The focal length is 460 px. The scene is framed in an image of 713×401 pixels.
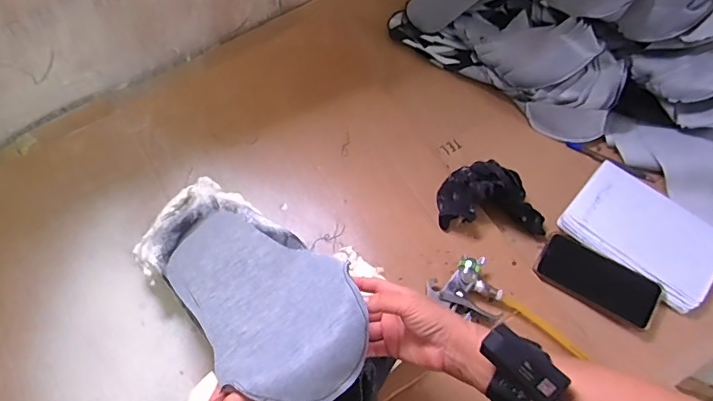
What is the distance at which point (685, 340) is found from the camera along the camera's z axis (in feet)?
2.177

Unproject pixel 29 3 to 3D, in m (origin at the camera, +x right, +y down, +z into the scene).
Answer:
(-0.453, -0.273, 0.620)

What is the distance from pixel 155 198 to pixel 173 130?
0.412 feet

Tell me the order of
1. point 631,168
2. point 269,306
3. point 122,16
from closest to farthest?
point 269,306
point 122,16
point 631,168

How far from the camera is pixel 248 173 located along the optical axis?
0.715 m

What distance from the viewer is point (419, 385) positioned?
596mm

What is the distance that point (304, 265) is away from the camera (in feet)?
1.714

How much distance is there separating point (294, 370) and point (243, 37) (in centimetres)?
64.9

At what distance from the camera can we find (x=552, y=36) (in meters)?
0.780

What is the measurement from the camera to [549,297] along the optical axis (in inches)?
26.20

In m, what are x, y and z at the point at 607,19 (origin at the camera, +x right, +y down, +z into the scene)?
(0.409, -0.296, 0.807)

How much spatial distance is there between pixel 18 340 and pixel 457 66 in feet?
2.688

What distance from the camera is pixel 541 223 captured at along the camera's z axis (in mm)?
706

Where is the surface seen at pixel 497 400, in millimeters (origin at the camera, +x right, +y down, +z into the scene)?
(131, 188, 438)

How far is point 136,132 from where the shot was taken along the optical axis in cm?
74.2

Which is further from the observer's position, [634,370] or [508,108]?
[508,108]

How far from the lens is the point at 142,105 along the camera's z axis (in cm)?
77.1

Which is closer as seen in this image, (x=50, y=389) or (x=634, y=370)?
(x=50, y=389)

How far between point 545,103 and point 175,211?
23.64 inches

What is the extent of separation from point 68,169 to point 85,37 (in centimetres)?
20.9

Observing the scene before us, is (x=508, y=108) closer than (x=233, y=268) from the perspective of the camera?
No

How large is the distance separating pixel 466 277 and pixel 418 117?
0.281 meters

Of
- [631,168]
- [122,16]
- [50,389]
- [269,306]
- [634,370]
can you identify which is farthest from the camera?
[631,168]
